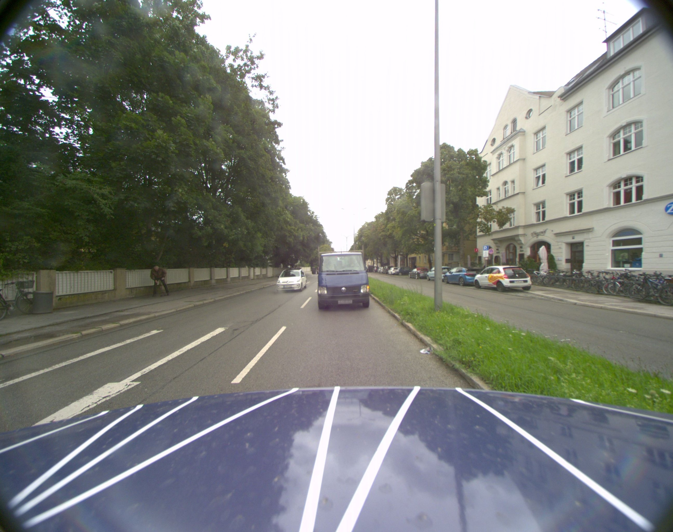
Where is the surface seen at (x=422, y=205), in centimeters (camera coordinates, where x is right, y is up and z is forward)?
(217, 161, 605)

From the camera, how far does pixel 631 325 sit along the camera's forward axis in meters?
6.70

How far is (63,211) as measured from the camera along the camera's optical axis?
8.14 metres

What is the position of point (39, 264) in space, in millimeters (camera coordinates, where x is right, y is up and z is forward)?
(-10408, 153, 8235)

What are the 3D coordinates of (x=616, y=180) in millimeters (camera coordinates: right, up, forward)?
(19576, 6195, 16581)

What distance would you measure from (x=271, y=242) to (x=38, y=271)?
79.1ft

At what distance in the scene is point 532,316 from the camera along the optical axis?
309 inches

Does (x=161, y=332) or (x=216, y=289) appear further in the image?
(x=216, y=289)

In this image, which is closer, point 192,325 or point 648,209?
point 192,325

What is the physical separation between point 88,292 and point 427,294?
16239 mm

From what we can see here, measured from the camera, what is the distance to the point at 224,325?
7.28m

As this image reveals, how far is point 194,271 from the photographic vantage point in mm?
17352

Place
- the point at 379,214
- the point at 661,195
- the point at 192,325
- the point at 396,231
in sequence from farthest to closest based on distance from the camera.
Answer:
the point at 379,214
the point at 396,231
the point at 661,195
the point at 192,325

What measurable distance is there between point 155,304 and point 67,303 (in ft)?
8.91

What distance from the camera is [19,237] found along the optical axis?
25.0 feet

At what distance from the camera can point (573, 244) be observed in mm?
20085

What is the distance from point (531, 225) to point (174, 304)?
30574 millimetres

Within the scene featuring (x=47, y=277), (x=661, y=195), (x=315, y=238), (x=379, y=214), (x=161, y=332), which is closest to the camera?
(x=161, y=332)

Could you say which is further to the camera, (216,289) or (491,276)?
(216,289)

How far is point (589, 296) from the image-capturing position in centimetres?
1169

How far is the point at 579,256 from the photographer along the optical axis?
2063cm

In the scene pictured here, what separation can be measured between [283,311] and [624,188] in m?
24.3

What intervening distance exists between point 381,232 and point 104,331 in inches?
1826
